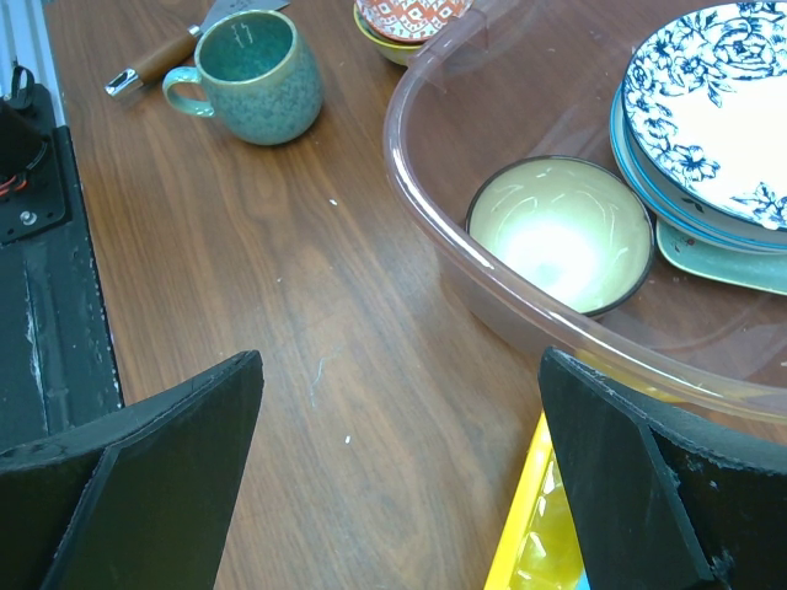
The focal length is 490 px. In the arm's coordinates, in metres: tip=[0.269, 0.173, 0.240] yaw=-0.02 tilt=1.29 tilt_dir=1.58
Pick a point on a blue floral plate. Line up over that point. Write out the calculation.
Blue floral plate: pixel (706, 80)
Spot straight below the gripper: (431, 449)
Offset right in the picture ≈ 0.222 m
Offset up in the picture ≈ 0.260 m
Picture right, in the arm's axes = (cos(yaw), sin(yaw)) = (cos(-0.02), sin(-0.02)) = (1.000, -0.020)
Picture up, in the arm's axes = (-sin(yaw), cos(yaw)) = (0.020, 1.000)
Move = offset right * picture right + offset up * picture up = 0.222 * (1.000, -0.020) + 0.260 * (0.020, 1.000) = (0.227, 0.256) m
Goal = tip + move = (0.269, 0.173) + (0.227, 0.256) = (0.496, 0.429) m
Distance to move = sqrt(0.227^2 + 0.256^2) = 0.342 m
Lined up to begin with (within 0.02 m)? 0.342 >= 0.02, so no
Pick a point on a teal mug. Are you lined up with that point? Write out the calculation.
Teal mug: pixel (255, 110)
Spot straight below the gripper: (431, 449)
Offset right in the picture ≈ -0.144 m
Offset up in the picture ≈ 0.279 m
Picture right, in the arm's axes = (cos(yaw), sin(yaw)) = (cos(-0.02), sin(-0.02)) = (1.000, -0.020)
Picture up, in the arm's axes = (-sin(yaw), cos(yaw)) = (0.020, 1.000)
Move = offset right * picture right + offset up * picture up = -0.144 * (1.000, -0.020) + 0.279 * (0.020, 1.000) = (-0.138, 0.282) m
Goal = tip + move = (0.269, 0.173) + (-0.138, 0.282) = (0.131, 0.455) m
Distance to move = sqrt((-0.138)^2 + 0.282^2) = 0.314 m
Lined up (within 0.02 m)? 0.314 >= 0.02, so no
